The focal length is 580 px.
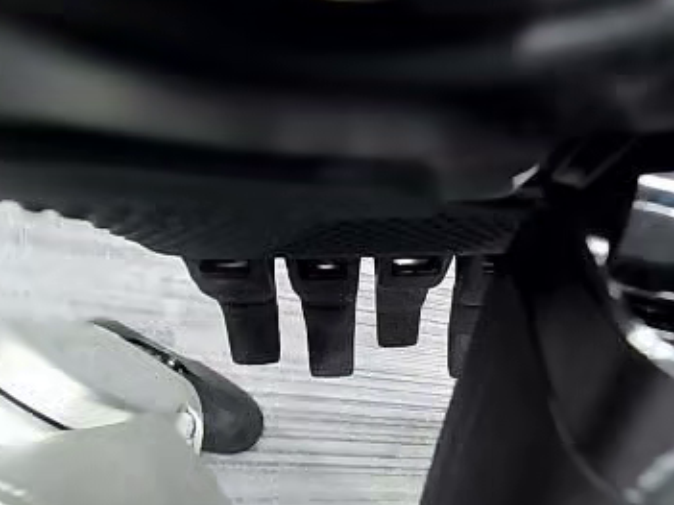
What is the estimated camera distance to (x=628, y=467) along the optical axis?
5.6 cm

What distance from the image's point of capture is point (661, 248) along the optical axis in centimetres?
5.9

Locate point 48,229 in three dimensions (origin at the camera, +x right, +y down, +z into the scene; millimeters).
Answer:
(-252, -18, 551)

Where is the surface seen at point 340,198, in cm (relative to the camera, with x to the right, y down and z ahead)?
(0.1, -0.6, 7.4)

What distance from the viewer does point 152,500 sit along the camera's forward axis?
0.158 m

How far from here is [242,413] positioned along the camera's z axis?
1.764 ft

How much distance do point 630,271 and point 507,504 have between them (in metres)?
0.031

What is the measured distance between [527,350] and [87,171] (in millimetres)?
55

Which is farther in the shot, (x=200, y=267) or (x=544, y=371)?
(x=200, y=267)

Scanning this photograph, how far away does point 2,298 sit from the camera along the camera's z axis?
0.536 meters

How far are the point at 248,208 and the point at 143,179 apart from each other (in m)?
0.013

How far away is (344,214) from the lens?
78 millimetres

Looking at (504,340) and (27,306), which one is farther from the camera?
(27,306)

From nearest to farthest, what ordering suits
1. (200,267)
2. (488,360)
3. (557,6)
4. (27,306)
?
(557,6) < (488,360) < (200,267) < (27,306)

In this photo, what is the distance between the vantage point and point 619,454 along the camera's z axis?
0.056m

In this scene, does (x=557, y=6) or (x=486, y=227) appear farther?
(x=486, y=227)

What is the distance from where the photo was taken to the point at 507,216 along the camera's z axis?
0.078 meters

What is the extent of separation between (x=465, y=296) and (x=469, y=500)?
6.3 centimetres

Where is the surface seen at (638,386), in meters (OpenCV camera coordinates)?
(0.030, 0.013, 0.054)

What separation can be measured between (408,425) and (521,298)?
1.951 ft

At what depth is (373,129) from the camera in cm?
6.2

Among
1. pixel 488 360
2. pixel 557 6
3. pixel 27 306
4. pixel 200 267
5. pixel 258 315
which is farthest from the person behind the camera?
pixel 27 306

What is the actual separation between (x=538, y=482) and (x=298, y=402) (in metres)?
0.552
